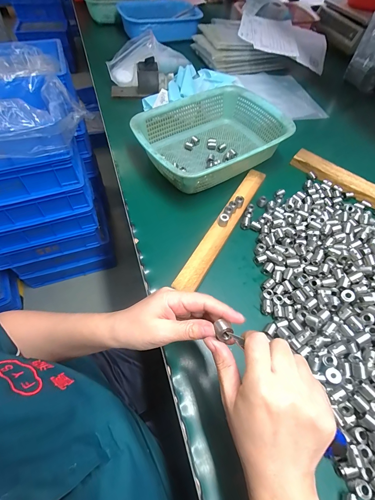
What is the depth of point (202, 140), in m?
0.503
